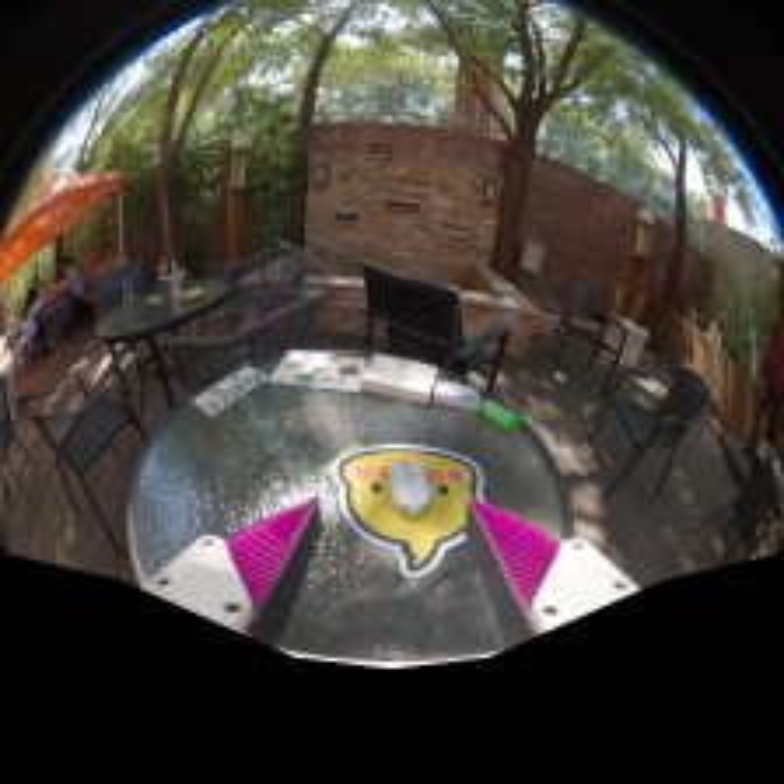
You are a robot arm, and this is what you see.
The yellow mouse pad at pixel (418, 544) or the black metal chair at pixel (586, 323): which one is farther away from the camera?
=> The black metal chair.
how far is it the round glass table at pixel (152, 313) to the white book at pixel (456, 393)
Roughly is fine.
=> 1.28 m.
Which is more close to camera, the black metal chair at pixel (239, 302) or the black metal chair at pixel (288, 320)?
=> The black metal chair at pixel (288, 320).
